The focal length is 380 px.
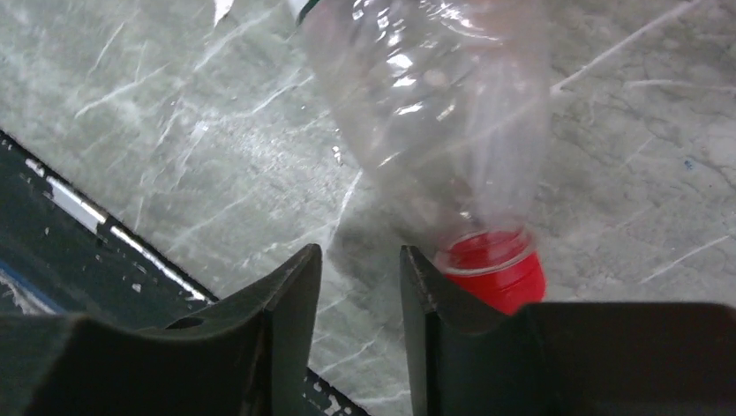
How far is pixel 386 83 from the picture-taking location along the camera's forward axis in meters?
0.141

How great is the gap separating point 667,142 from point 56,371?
16.2 cm

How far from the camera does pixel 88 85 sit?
0.169 meters

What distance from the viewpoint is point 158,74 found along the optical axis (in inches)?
6.33

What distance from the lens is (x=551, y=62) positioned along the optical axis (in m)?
0.128

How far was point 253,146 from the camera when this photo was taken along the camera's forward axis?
0.159 m

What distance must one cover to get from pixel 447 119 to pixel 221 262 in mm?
117

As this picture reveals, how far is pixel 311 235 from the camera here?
162 millimetres

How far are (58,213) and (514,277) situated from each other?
0.210 m

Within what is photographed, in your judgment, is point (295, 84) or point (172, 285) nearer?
point (295, 84)

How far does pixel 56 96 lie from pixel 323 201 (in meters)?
0.133

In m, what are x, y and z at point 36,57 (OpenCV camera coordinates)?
(-0.148, -0.067, 0.172)

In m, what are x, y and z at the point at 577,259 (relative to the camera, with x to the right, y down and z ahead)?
(0.078, 0.019, 0.140)

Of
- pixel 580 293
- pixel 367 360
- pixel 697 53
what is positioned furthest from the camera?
pixel 367 360

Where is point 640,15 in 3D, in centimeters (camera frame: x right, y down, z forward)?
(8.8, -6.2, 12.0)

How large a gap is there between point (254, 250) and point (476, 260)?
0.094 meters

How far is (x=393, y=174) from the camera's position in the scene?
0.486ft

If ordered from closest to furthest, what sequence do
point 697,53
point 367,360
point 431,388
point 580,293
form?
point 431,388 → point 697,53 → point 580,293 → point 367,360

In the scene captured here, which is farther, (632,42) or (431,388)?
(632,42)

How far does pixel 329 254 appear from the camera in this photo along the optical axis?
0.162 m

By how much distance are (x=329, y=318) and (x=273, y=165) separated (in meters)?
0.070

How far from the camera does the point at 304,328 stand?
11.3 centimetres

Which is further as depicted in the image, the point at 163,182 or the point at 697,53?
the point at 163,182
